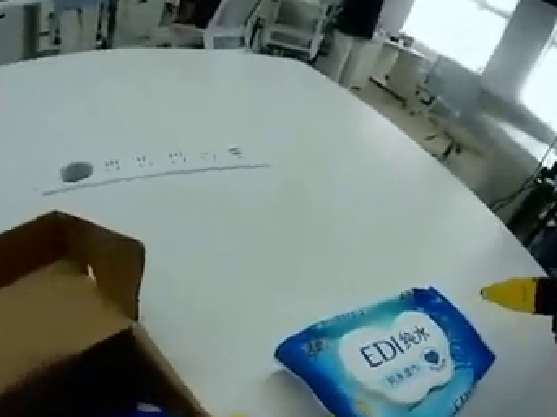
The blue wet-wipe pack @ (388, 359) and the white worktop @ (241, 214) are 21.5 cm apart.
Measured from the camera, the closer of the blue wet-wipe pack @ (388, 359) and the spot at pixel (107, 237) is the spot at pixel (107, 237).
Straight-line distance, the spot at pixel (210, 375) to the spot at pixel (86, 104): 48.1 cm.
